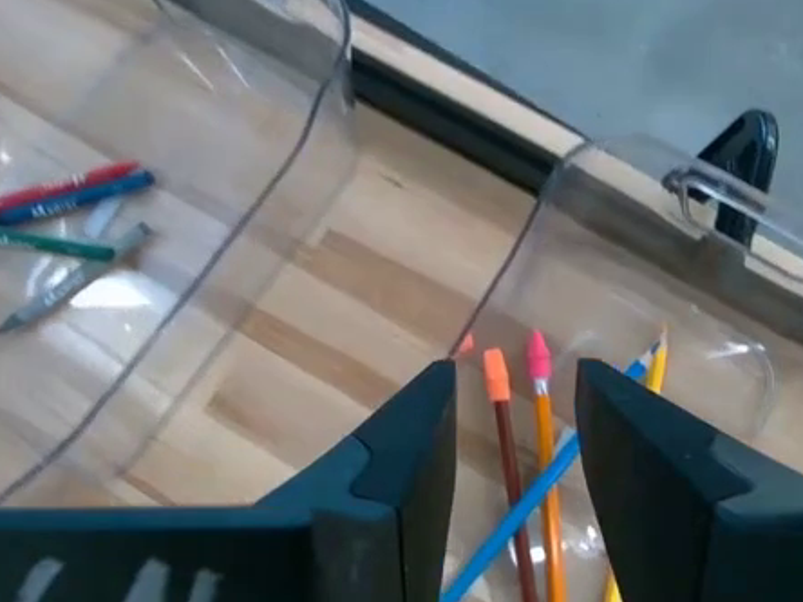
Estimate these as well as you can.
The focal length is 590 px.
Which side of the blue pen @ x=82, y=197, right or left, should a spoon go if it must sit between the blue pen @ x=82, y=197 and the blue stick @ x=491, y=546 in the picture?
Right.
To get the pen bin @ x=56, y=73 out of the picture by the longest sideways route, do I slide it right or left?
Right.
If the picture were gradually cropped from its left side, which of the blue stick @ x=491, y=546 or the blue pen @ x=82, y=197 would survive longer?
The blue stick.
